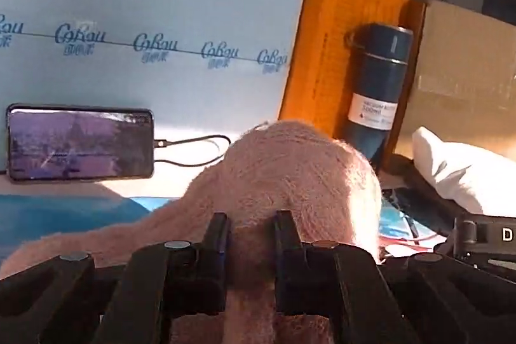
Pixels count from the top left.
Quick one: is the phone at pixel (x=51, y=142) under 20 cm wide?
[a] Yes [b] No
[a] Yes
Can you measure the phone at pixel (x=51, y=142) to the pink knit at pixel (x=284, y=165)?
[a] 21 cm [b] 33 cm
[b] 33 cm
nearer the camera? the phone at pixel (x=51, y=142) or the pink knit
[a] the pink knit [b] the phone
[a] the pink knit
